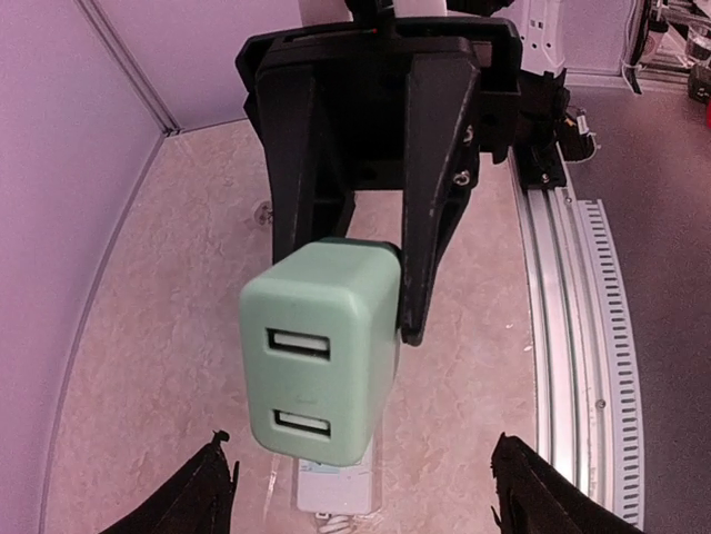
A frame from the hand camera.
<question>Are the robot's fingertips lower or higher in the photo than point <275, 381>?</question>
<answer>Lower</answer>
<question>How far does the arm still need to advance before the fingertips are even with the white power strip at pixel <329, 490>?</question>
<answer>157 mm</answer>
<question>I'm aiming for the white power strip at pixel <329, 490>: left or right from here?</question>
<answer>Left</answer>
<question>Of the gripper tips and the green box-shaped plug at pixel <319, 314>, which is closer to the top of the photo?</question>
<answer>The green box-shaped plug at pixel <319, 314></answer>
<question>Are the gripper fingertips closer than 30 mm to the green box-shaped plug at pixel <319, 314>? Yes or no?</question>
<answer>No</answer>
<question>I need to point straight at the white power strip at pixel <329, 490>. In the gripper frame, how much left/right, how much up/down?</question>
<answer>Left: 28 mm, down: 269 mm</answer>
